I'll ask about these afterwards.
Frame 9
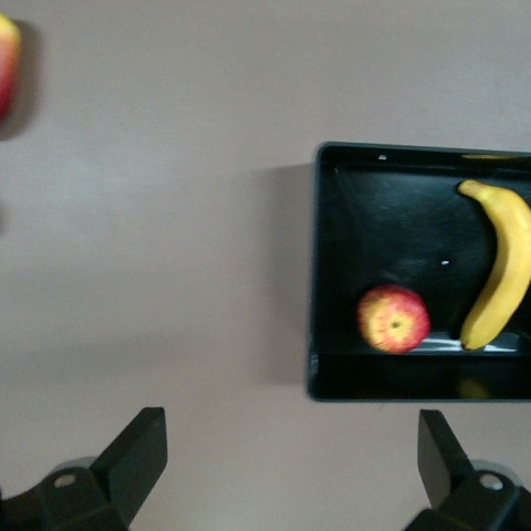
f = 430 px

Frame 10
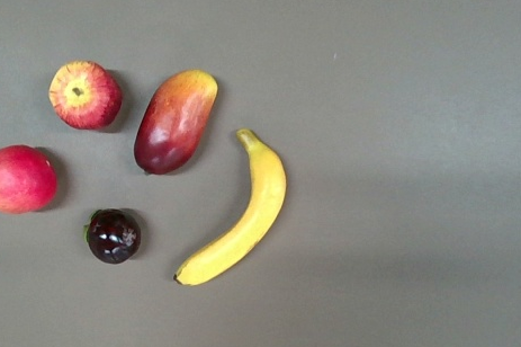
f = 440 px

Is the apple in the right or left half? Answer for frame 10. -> left
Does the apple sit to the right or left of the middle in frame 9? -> right
